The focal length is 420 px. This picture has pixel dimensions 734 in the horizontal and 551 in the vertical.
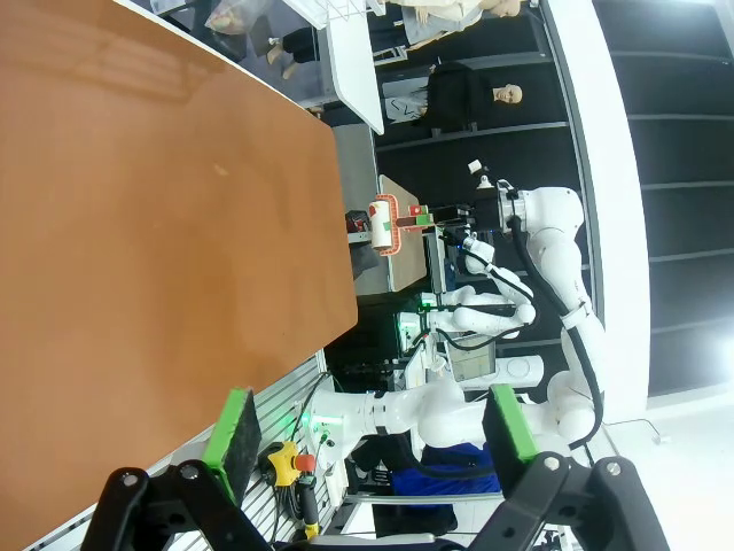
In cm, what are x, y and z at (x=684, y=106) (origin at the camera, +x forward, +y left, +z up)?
(287.0, -302.1, 166.9)

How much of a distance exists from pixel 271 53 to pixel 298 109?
1786 millimetres

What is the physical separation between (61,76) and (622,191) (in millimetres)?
3954

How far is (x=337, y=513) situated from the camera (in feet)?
3.671

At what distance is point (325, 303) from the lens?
101.2cm

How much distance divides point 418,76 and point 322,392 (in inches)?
115.40

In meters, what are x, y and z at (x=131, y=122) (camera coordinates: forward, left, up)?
(0.429, 0.289, 0.196)

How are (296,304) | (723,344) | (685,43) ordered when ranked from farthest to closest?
(723,344) > (685,43) > (296,304)

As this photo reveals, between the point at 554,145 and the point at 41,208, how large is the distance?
12.626 feet

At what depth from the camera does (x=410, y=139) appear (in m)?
3.658

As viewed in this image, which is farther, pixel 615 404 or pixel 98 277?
pixel 615 404

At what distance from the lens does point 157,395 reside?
0.440m

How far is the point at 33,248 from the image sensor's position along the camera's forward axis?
29.4cm

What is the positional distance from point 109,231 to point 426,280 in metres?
2.683

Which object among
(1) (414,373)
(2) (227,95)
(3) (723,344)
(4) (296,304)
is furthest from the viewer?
(3) (723,344)

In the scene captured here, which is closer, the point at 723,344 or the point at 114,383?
the point at 114,383

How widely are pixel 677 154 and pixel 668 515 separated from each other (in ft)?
10.199

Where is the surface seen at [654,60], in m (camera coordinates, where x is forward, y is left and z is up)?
(2.859, -2.729, 2.099)

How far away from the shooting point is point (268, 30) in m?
2.174

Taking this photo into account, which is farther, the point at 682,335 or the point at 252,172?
the point at 682,335

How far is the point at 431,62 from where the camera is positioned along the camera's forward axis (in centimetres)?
348.0

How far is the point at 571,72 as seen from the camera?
3.110m

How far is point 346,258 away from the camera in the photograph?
4.047ft
